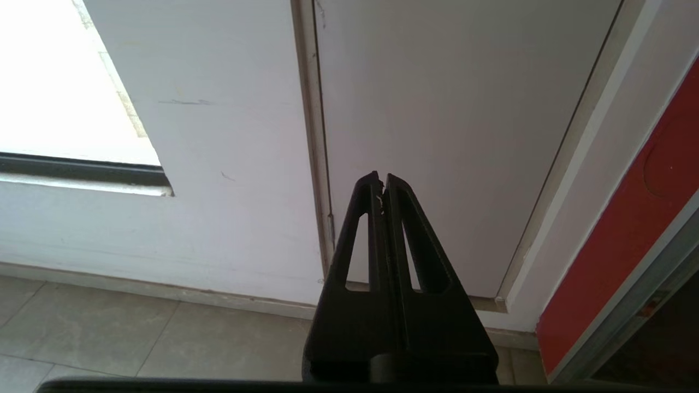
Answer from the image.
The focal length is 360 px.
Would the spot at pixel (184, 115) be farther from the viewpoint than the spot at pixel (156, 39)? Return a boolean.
true

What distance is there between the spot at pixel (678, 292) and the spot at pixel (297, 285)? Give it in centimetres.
94.8 cm

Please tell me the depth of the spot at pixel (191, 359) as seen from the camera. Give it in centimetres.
118.7 cm

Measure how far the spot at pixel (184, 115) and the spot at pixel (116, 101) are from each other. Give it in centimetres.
24.8 cm

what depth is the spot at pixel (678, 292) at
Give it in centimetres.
64.8 cm

